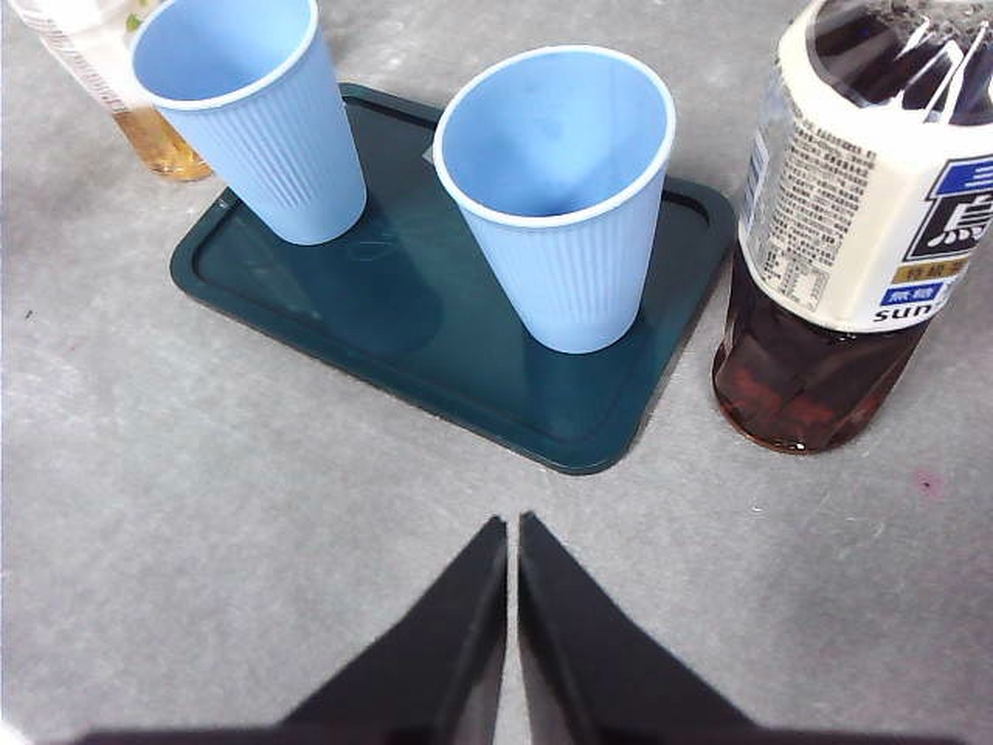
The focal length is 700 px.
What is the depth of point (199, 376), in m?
0.347
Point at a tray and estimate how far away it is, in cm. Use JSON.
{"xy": [281, 272], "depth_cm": 36.4}
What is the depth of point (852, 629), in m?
0.253
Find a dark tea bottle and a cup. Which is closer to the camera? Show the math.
Dark tea bottle: at (861, 218), depth ≈ 16.2 cm
Cup: at (559, 187), depth ≈ 30.2 cm
Comparison: 16.2 < 30.2
Answer: dark tea bottle
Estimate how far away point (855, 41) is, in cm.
14.6
